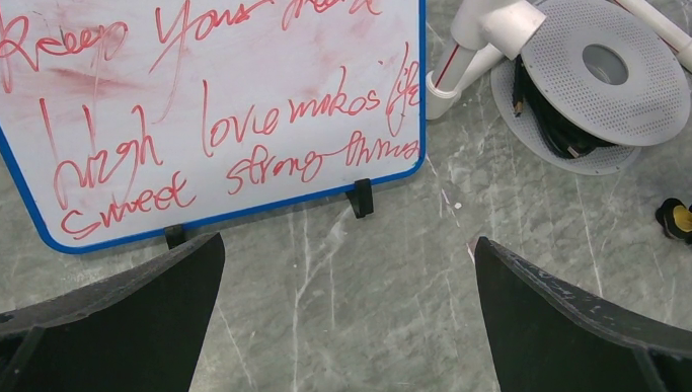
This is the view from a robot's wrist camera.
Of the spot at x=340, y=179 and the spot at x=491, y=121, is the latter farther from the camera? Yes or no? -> yes
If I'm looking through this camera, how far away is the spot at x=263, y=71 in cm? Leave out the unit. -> 31.4
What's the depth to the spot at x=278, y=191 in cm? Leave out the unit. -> 35.6
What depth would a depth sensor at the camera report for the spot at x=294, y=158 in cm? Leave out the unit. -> 34.9
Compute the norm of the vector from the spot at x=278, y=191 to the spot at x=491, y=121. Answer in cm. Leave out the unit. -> 25.1
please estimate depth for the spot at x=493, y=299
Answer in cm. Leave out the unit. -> 12.5
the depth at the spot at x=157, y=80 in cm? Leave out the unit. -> 29.3
